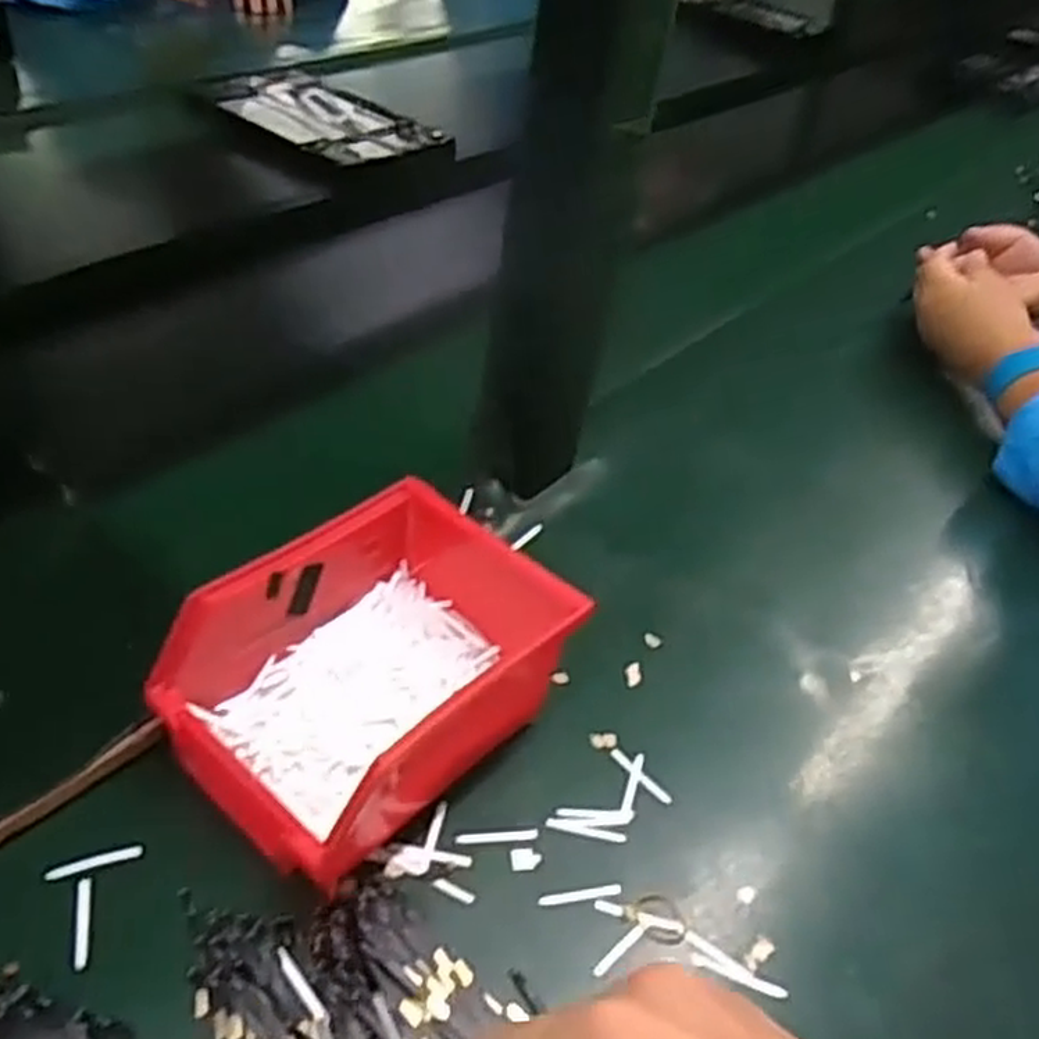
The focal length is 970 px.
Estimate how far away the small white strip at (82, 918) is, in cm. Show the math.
Edges: (84, 877), (80, 972)
True size: about 3.3 cm
Size in the image = sqrt((84 - 80)^2 + (972 - 877)^2) = 95 px
Depth = focal length * true size / size in the image = 970 * 3.3 / 95 = 33.7 cm
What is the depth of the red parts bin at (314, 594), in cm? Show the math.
Edges: (200, 789), (498, 537)
True size: about 15.6 cm
Size in the image = sqrt((498 - 200)^2 + (789 - 537)^2) = 390 px
Depth = focal length * true size / size in the image = 970 * 15.6 / 390 = 38.8 cm
